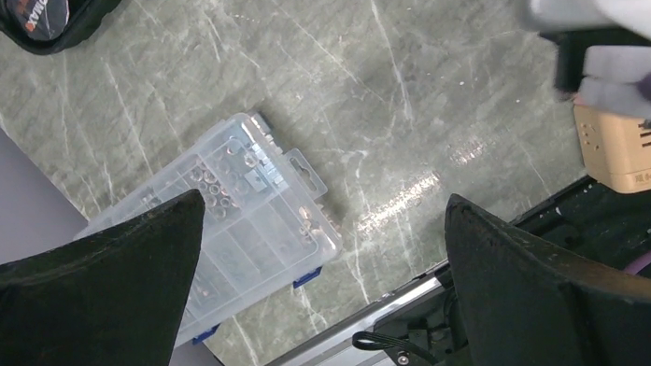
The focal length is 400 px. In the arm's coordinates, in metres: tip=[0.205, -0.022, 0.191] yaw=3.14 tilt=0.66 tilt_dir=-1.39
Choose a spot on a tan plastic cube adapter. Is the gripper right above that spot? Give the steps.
Tan plastic cube adapter: pixel (640, 159)
Where the gripper would land: (366, 120)
Offset right in the image ≈ 0.176 m
Offset up in the image ≈ -0.009 m
Image right, in the arm's axes = (cos(yaw), sin(yaw)) = (cos(3.14), sin(3.14)) = (-1.000, 0.002)
Image up, in the arm's axes = (-sin(yaw), cos(yaw)) = (-0.002, -1.000)
Move = offset right · image right + offset up · image up = 0.176 · (-1.000, 0.002) + (-0.009) · (-0.002, -1.000) = (-0.176, 0.009) m
Goal = tip + move = (0.205, -0.022) + (-0.176, 0.009) = (0.029, -0.013) m
Distance to move = √((-0.176)² + 0.009²) = 0.176 m
Lined up (within 0.02 m)? 0.176 ≥ 0.02, so no
